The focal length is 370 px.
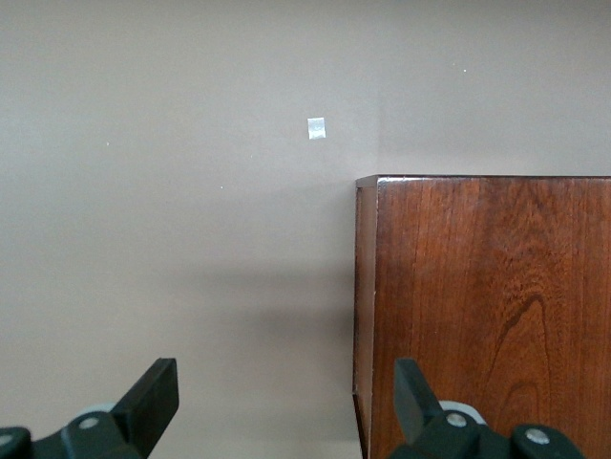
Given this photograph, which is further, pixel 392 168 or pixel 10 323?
pixel 10 323

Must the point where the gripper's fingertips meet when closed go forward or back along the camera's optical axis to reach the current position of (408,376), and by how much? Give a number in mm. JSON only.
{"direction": "back", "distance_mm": 31}

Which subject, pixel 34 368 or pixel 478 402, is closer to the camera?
pixel 478 402

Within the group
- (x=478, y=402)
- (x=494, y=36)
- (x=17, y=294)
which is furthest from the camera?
(x=17, y=294)

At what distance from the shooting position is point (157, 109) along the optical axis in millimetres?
541

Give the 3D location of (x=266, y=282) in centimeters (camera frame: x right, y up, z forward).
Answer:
(-6.4, -7.5, 56.9)

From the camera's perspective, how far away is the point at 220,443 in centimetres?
60.2

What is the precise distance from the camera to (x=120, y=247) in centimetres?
56.7

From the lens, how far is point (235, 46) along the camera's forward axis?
52.9 centimetres

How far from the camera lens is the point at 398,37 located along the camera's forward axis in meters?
0.524

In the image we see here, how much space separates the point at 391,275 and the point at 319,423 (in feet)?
1.197

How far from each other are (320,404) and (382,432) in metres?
0.237

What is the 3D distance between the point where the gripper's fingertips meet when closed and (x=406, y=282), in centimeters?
21.6

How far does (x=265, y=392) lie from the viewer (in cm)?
58.9

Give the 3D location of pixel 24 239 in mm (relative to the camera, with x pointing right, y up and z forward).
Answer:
(-440, -9, 568)

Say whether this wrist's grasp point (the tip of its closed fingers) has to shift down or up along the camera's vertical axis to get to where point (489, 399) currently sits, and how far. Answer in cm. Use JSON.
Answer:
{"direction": "down", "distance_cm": 10.3}

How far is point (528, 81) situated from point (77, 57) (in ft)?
2.148

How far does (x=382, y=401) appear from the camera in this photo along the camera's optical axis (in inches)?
14.45

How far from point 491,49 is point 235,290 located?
1.687 ft

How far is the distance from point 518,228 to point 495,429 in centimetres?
20.5

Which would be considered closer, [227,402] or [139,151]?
[139,151]

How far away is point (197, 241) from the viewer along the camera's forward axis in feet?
1.849

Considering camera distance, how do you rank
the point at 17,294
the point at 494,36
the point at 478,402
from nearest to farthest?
the point at 478,402
the point at 494,36
the point at 17,294

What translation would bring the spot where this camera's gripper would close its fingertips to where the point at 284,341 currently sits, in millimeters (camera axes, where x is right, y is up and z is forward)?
(-28, -107, 415)

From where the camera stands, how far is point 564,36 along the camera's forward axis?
1.706ft

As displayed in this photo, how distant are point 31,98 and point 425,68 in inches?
22.83

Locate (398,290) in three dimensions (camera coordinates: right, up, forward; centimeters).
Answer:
(8.6, -5.4, 35.3)
